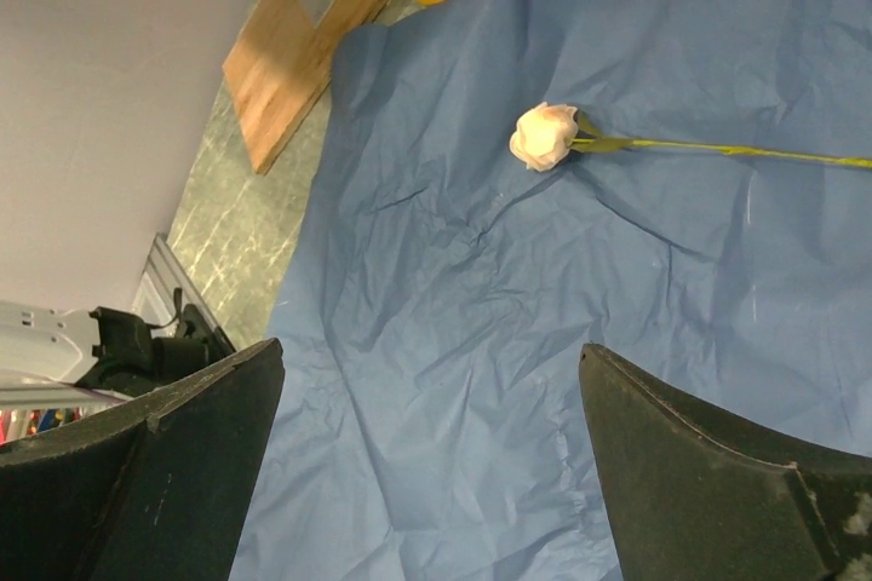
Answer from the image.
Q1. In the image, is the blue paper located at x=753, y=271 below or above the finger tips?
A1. above

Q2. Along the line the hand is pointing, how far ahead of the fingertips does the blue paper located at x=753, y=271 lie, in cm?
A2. 10.7

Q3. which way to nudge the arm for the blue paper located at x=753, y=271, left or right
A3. right

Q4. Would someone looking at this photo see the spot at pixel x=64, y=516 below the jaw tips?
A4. yes

